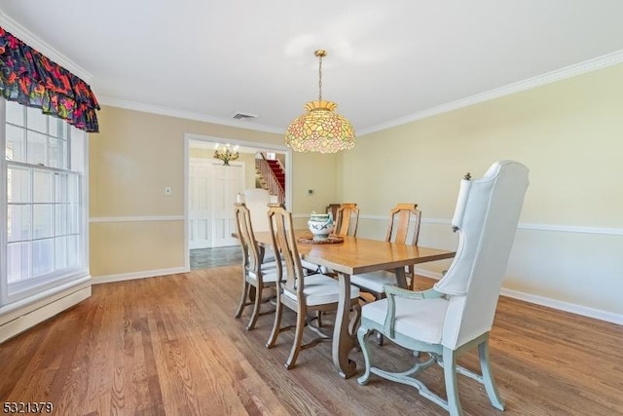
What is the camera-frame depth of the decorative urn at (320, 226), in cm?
266.4
